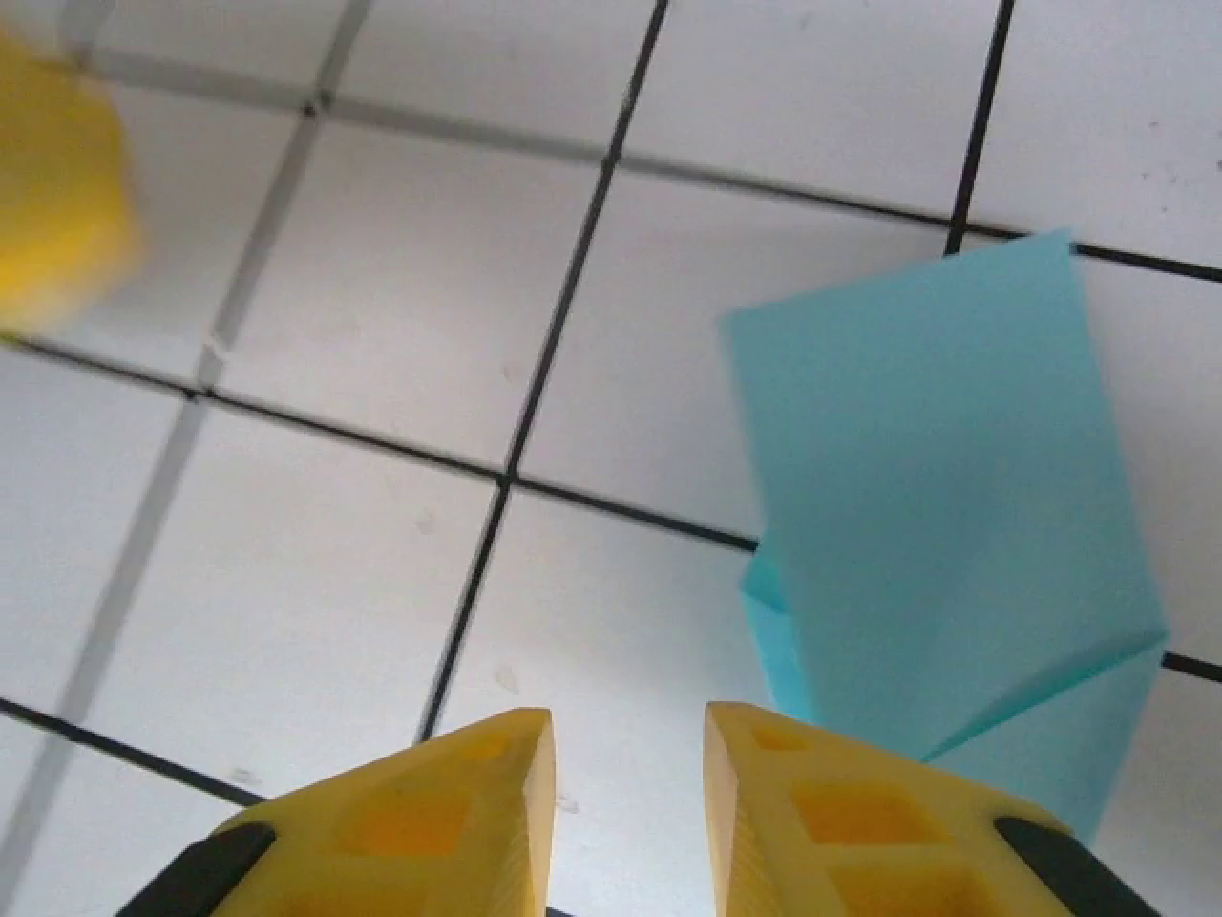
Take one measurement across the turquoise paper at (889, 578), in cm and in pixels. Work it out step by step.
Real size ≈ 9.7 cm
Endpoints: (752, 613), (1135, 517)
Size in the image = √((1135 − 752)² + (613 − 517)²) = 395 px
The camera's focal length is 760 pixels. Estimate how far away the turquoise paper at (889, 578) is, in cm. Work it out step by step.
Distance from the camera = focal length × real size / size in the image = 760 × 9.7 / 395 = 18.7 cm
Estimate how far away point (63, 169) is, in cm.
10.9
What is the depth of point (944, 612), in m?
0.185
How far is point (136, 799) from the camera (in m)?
0.201
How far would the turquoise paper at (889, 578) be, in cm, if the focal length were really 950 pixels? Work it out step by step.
Distance from the camera = focal length × real size / size in the image = 950 × 9.7 / 395 = 23.3 cm
